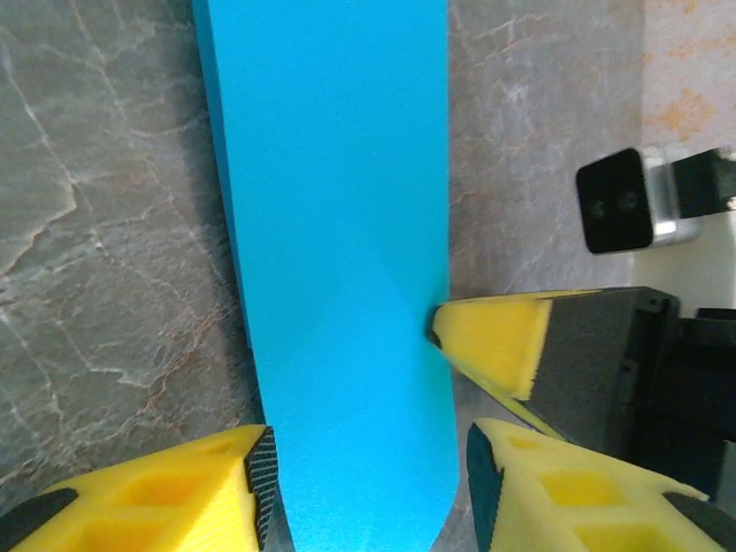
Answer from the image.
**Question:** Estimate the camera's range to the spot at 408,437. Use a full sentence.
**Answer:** Looking through the camera, the spot at 408,437 is about 6.3 inches away.

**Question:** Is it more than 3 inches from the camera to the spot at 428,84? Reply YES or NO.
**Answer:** YES

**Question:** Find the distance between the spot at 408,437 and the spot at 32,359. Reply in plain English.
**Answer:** Straight-line distance, the spot at 408,437 to the spot at 32,359: 4.7 inches.

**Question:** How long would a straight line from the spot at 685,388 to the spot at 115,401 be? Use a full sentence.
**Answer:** The vector from the spot at 685,388 to the spot at 115,401 has a length of 6.6 inches.

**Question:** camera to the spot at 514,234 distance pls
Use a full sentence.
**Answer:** The z-distance from the camera to the spot at 514,234 is 9.2 inches.

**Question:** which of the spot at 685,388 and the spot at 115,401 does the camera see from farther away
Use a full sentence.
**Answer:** Of the two, the spot at 685,388 and the spot at 115,401, the farther is the spot at 685,388.

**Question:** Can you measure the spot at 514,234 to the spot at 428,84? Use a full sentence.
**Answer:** The segment joining the spot at 514,234 and the spot at 428,84 has a length of 4.2 inches.

